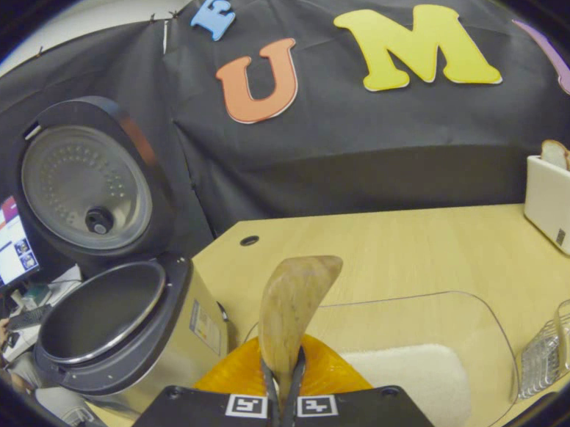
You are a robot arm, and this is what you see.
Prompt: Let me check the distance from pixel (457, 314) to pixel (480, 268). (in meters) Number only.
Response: 0.125

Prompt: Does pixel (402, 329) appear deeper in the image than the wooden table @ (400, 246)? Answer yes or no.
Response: No.

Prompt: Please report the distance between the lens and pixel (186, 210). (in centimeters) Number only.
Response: 102.7

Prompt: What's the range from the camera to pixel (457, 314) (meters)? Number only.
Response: 0.230

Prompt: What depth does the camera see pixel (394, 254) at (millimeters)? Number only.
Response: 405

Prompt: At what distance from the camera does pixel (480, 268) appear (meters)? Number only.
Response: 0.293

